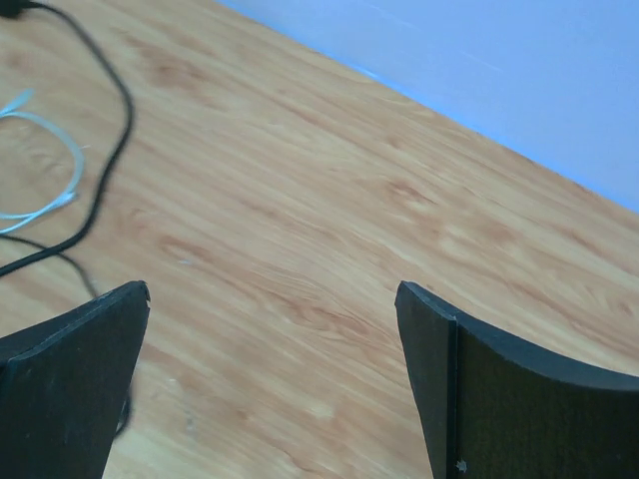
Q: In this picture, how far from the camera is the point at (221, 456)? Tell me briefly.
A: 325 millimeters or so.
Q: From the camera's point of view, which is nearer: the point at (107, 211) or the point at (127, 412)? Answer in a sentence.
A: I'd say the point at (127, 412).
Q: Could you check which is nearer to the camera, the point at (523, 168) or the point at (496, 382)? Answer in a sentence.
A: The point at (496, 382) sits closer.
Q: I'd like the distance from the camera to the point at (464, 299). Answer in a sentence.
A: I'd say 449 millimeters.
